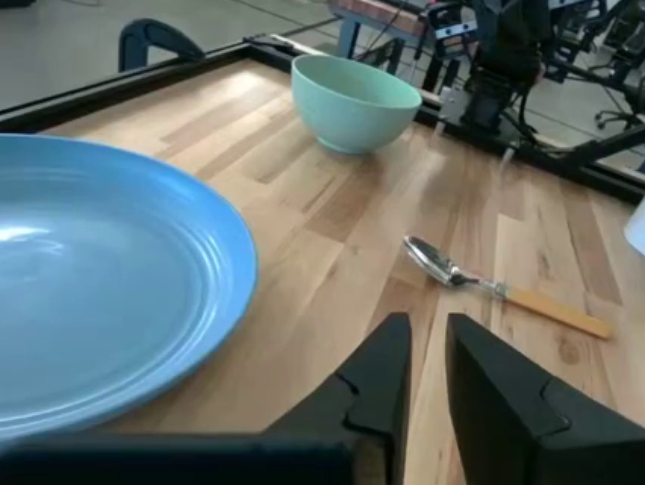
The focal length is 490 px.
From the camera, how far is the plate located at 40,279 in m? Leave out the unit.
0.287
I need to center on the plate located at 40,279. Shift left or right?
left
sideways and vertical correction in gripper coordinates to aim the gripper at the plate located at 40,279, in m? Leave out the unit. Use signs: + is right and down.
-0.218, 0.057
